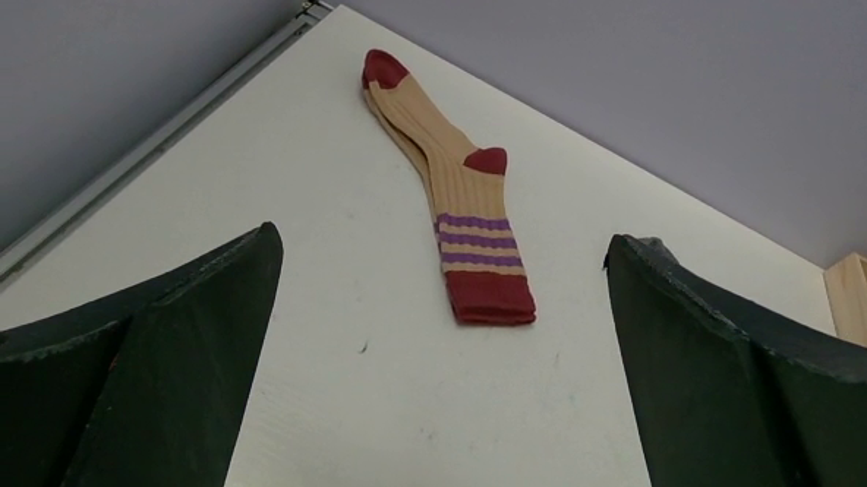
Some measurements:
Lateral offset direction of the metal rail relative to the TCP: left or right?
Left
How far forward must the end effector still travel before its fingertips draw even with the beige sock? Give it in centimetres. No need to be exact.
25 centimeters
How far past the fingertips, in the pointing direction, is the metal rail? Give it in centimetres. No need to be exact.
25 centimeters
